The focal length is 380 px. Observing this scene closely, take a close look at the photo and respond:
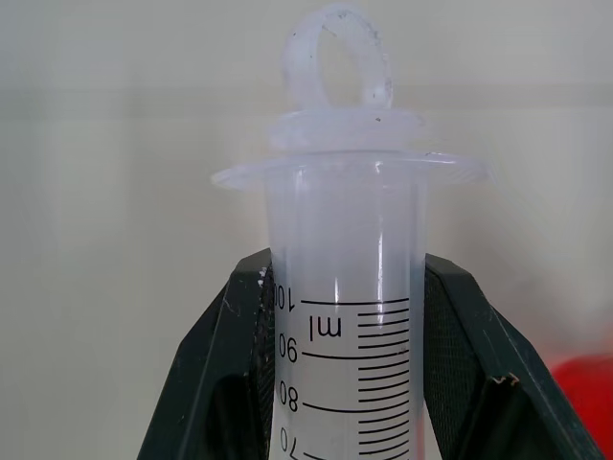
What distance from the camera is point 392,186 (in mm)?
77

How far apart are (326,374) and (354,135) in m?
0.049

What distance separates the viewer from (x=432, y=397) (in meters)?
0.076

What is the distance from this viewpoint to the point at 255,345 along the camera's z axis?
6.4 cm

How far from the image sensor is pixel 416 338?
3.13 inches

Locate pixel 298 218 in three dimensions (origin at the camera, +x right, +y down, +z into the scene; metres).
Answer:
(-0.002, -0.003, 0.079)

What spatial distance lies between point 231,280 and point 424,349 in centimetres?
4.4

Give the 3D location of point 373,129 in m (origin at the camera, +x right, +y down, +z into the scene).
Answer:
(0.013, -0.021, 0.076)

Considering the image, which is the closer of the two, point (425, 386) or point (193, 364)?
point (193, 364)

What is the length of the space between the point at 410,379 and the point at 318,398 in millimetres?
20

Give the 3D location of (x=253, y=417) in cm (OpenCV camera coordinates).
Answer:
(-0.9, 3.1, 6.3)

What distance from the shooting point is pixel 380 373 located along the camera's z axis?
0.077 metres

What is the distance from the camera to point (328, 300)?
7.7 cm

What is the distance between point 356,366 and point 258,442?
0.024 m

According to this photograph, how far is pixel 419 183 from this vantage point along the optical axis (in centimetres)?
8.0

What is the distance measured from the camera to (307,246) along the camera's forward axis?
7.9cm

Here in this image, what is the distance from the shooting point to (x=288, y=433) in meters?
0.081

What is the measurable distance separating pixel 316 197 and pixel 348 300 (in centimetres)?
2.2

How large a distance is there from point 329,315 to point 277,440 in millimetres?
31
